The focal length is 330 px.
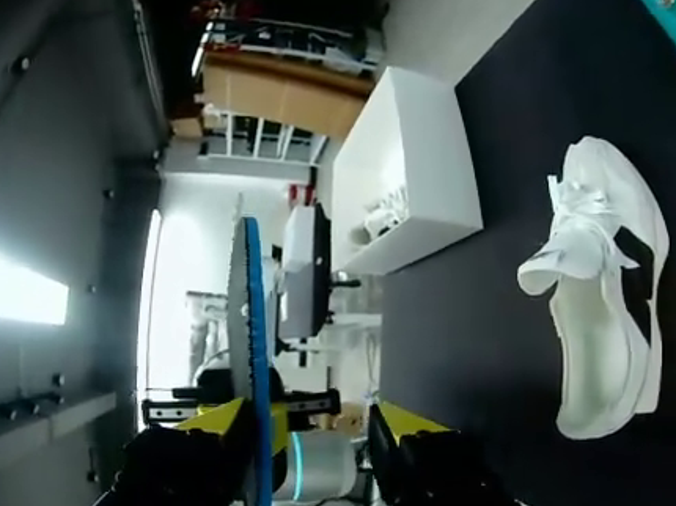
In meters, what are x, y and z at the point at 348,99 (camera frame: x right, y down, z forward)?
(0.132, -1.667, 3.350)

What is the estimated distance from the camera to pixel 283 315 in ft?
7.967

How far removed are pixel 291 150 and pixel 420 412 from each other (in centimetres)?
547.2

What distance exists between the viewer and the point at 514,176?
431 millimetres

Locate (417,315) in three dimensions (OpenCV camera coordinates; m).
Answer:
(0.166, 0.126, 0.669)

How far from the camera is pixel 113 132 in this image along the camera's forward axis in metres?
3.831

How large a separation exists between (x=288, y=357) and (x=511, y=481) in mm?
4129

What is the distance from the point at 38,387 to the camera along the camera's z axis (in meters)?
2.220

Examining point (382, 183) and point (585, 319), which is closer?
point (585, 319)

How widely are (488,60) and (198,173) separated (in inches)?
208.38

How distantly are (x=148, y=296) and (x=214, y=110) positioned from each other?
2.876 meters

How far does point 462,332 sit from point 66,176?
4.258 meters

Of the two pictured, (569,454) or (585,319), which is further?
(569,454)

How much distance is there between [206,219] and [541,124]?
5.226m

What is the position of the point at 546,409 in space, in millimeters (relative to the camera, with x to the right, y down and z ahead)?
(265, 185, 321)

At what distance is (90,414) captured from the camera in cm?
293.8

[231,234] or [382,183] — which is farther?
[231,234]

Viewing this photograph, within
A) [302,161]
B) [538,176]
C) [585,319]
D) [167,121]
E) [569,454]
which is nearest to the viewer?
[585,319]

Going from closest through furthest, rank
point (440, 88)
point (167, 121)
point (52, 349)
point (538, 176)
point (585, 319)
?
point (585, 319)
point (538, 176)
point (440, 88)
point (52, 349)
point (167, 121)

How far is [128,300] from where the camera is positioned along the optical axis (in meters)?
4.298

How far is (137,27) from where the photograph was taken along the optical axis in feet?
8.747

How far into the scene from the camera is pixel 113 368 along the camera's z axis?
4.005 m

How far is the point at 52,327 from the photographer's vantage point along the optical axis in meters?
2.700
